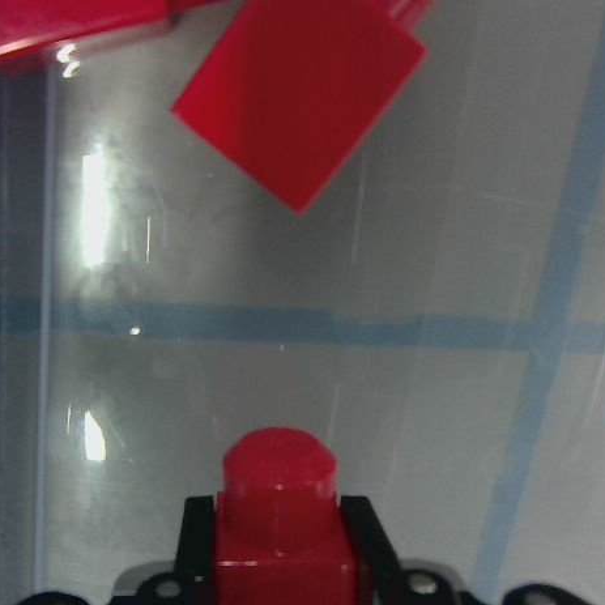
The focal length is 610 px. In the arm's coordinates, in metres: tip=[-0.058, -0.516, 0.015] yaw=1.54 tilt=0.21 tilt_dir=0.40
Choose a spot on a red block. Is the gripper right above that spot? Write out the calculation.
Red block: pixel (282, 549)
Going straight down, the gripper lands at: (264, 485)
Error right in the image ≈ -0.004 m
Error up in the image ≈ 0.017 m, ignoring height (the point only appears below the landing spot because of the viewpoint)
Image right, in the arm's axes = (cos(yaw), sin(yaw)) = (cos(1.54), sin(1.54)) = (0.031, 1.000)
Image up, in the arm's axes = (-sin(yaw), cos(yaw)) = (-1.000, 0.031)
Move = error right × image right + error up × image up = -0.004 × (0.031, 1.000) + 0.017 × (-1.000, 0.031) = (-0.017, -0.003) m
Target = tip + move = (-0.058, -0.516) + (-0.017, -0.003) = (-0.075, -0.519) m
Length of the move = √((-0.017)² + (-0.003)²) = 0.017 m
Lined up (within 0.02 m)? 0.017 < 0.02, so yes
